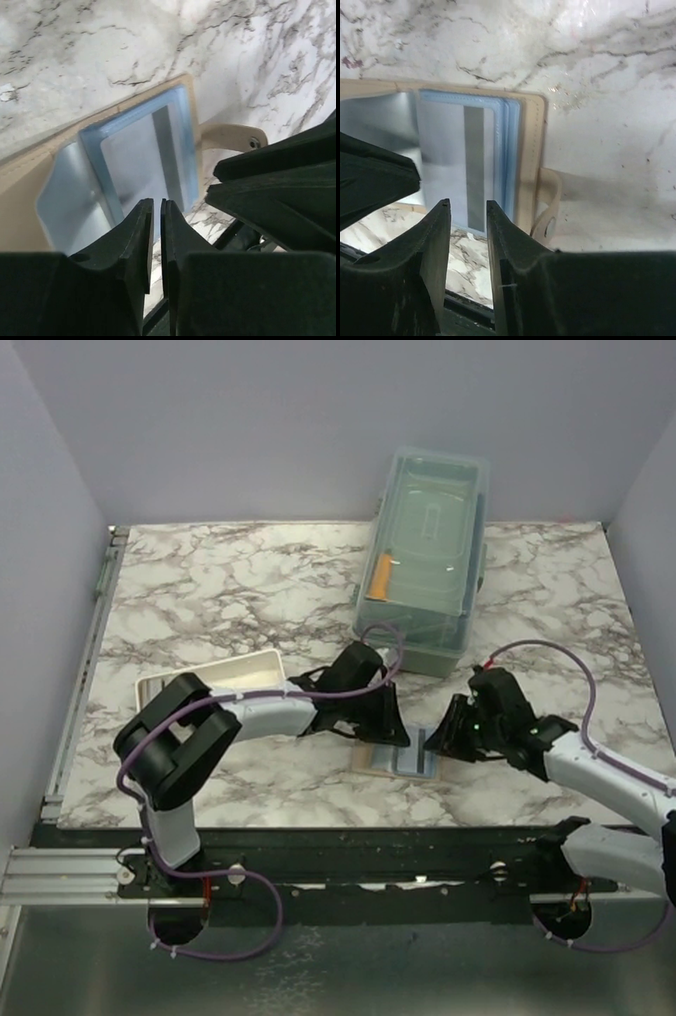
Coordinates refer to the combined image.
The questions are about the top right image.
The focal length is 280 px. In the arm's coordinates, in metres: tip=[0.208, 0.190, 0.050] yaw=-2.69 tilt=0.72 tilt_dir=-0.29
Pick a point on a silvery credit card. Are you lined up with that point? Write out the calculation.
Silvery credit card: at (456, 158)
Going straight down, the gripper lands at: (493, 185)
Error right in the image ~ -0.027 m
Error up in the image ~ 0.013 m
Image right, in the arm's axes = (cos(yaw), sin(yaw)) = (cos(-2.69), sin(-2.69)) = (-0.900, -0.436)
Image up, in the arm's axes = (-sin(yaw), cos(yaw)) = (0.436, -0.900)
Move = error right * image right + error up * image up = -0.027 * (-0.900, -0.436) + 0.013 * (0.436, -0.900) = (0.030, 0.000) m
Goal = tip + move = (0.208, 0.190) + (0.030, 0.000) = (0.238, 0.190) m
Length of the move = sqrt(0.030**2 + 0.000**2) = 0.030 m
Lined up (within 0.02 m)? 0.030 >= 0.02, so no
